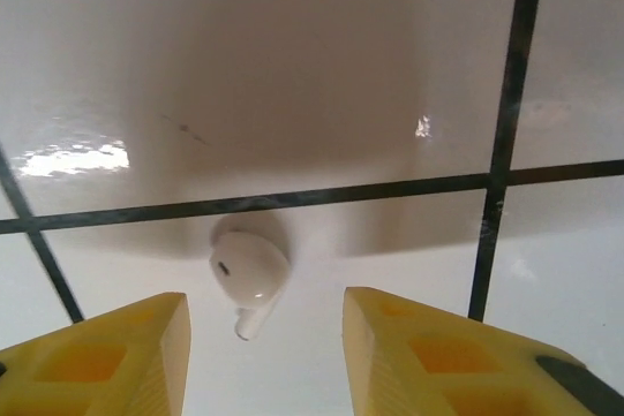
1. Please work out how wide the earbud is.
1.6 cm
